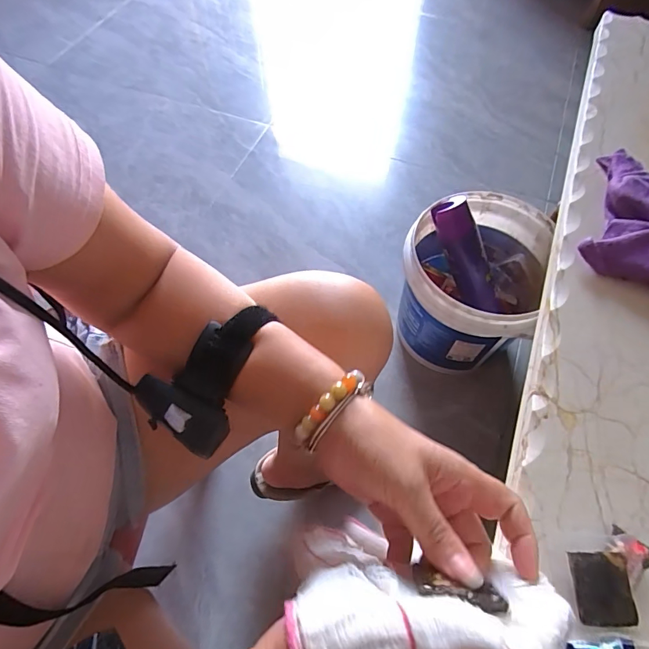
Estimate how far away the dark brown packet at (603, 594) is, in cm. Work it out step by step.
Opposite edges: (602, 551), (602, 627)
True size ≈ 4.9 cm
Size in the image = 627 − 551 = 76 px
Focal length ≈ 420 px
Distance from the camera = focal length × true size / size in the image = 420 × 4.9 / 76 = 27.1 cm
